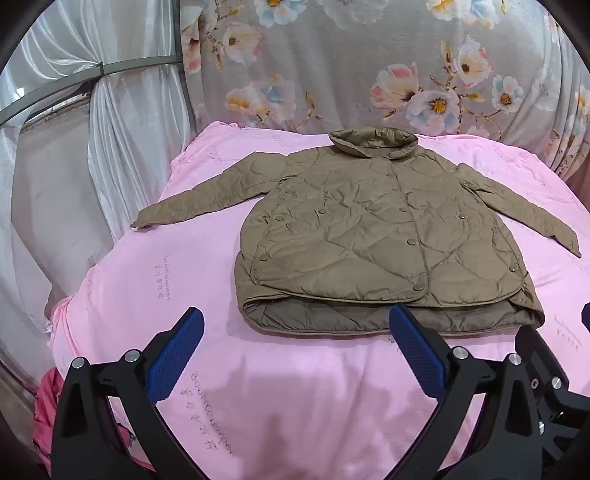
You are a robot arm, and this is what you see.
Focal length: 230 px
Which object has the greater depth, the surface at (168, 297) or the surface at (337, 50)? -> The surface at (337, 50)
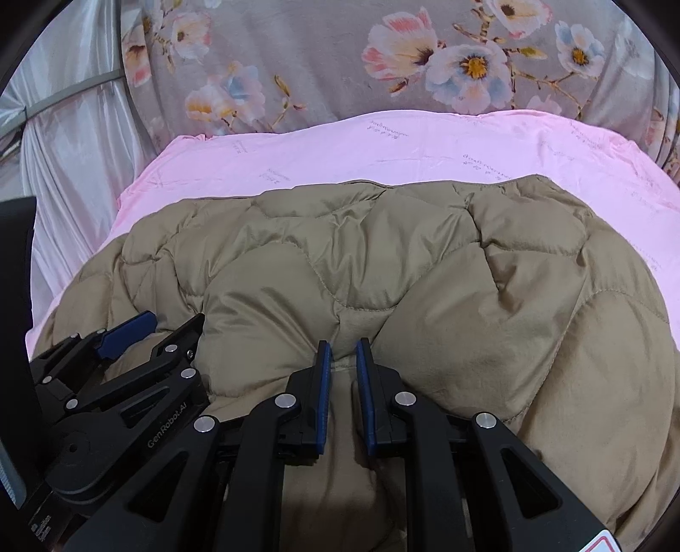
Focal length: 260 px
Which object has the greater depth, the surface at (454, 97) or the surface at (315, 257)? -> The surface at (454, 97)
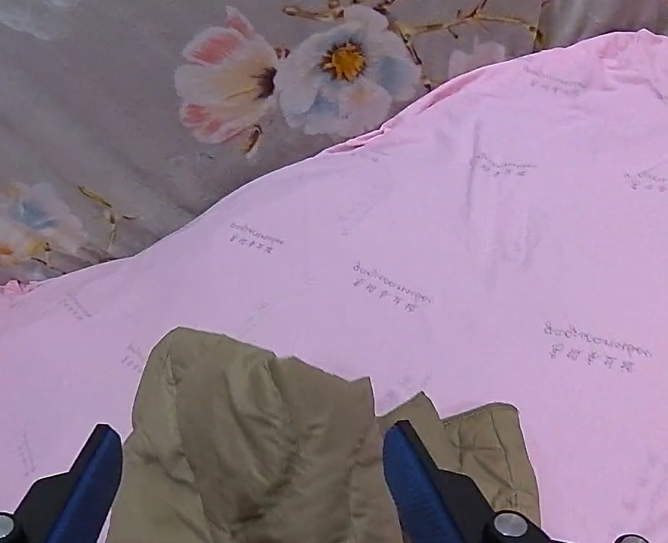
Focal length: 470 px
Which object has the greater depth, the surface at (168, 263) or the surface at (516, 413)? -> The surface at (168, 263)
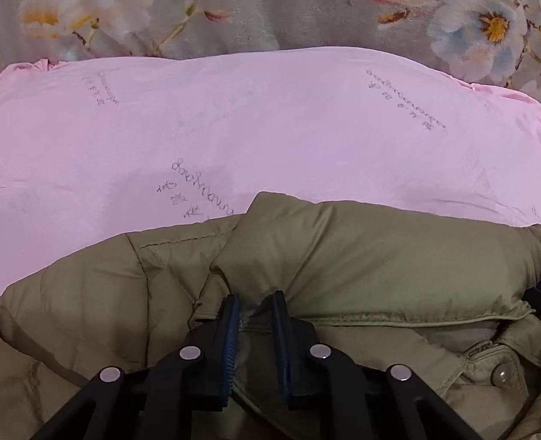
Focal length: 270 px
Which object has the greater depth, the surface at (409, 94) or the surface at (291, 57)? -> The surface at (291, 57)
